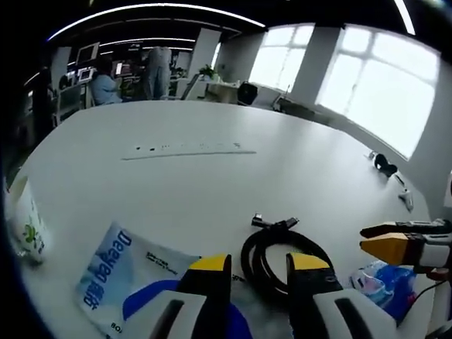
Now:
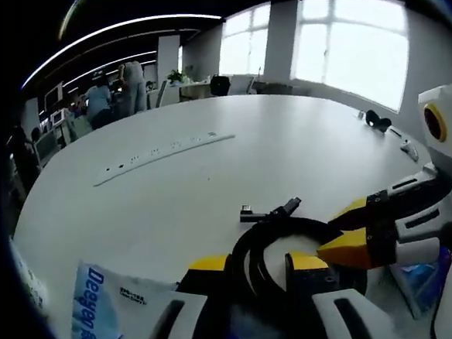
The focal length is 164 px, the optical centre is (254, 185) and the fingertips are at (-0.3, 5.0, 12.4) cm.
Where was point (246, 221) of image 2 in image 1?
[256, 225]
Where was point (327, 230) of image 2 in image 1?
[315, 247]
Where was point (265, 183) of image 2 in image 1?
[274, 199]
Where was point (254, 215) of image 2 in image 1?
[263, 222]
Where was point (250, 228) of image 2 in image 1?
[257, 231]
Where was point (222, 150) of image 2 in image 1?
[243, 161]
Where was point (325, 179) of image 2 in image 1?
[323, 208]
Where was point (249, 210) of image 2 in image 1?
[260, 217]
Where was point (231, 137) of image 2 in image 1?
[253, 152]
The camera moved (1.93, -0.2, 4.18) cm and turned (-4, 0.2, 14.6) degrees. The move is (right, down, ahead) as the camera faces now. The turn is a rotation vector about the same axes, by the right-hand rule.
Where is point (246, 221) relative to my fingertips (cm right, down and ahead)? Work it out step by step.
In image 1: (256, 225)
Lens distortion: small
Without the rotation = (256, 225) rotated by (4, -0.2, -14.6) degrees = (264, 211)
Parallax in x = 264 − 246 = 18 px
Pixels from centre = 264 − 254 = 10 px
Depth = (focal length × move right − pixels from centre × move ahead) / parallax = (164 × 1.93 − 10 × 4.18) / 18 = (316.52 − 41.8) / 18 = 274.72 / 18 = 15.3 cm
Right of the camera = (x − centre x) × depth / focal length = (246 − 254) × 15.3 / 164 = -0.7 cm
Down from the camera = (y − centre y) × depth / focal length = (221 − 185) × 15.3 / 164 = 3.4 cm
Offset = (right, down, depth) − fingertips = (-0.7, 3.4, 15.3) − (-0.3, 5.0, 12.4) = (-0.4, -1.6, 2.9) cm
Between the fingers? no
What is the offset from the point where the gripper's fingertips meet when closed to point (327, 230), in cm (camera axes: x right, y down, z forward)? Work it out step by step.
In image 1: (315, 247)
Lens distortion: too large to triangulate
Estimated depth ≈ 14.0 cm
Right of the camera ≈ 6.8 cm
Down from the camera ≈ 4.2 cm
Offset = (right, down, depth) − fingertips = (6.8, 4.2, 14.0) − (-0.3, 5.0, 12.4) = (7.1, -0.8, 1.6) cm
Between the fingers? no
